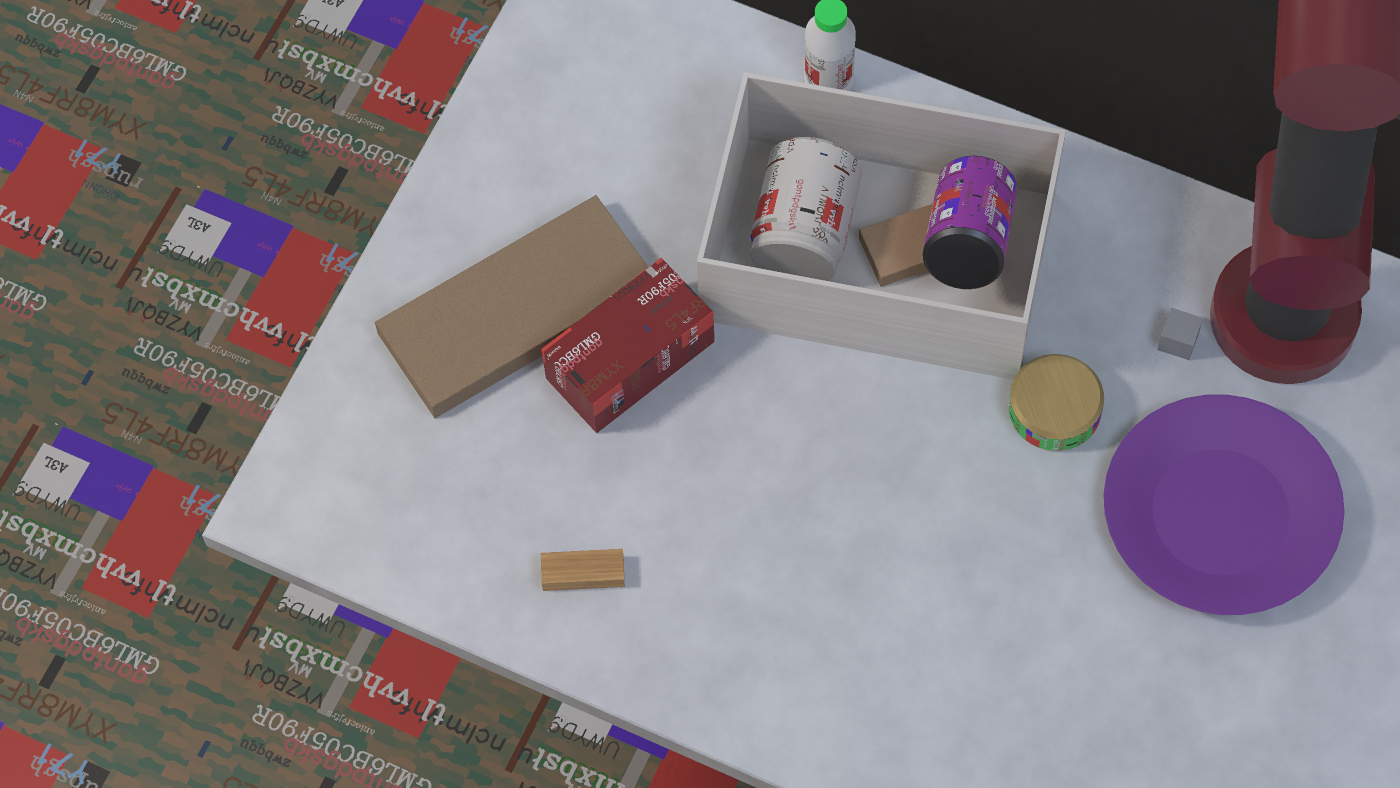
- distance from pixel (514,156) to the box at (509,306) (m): 0.17
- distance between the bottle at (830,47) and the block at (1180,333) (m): 0.42
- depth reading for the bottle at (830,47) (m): 3.02
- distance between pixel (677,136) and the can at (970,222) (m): 0.34
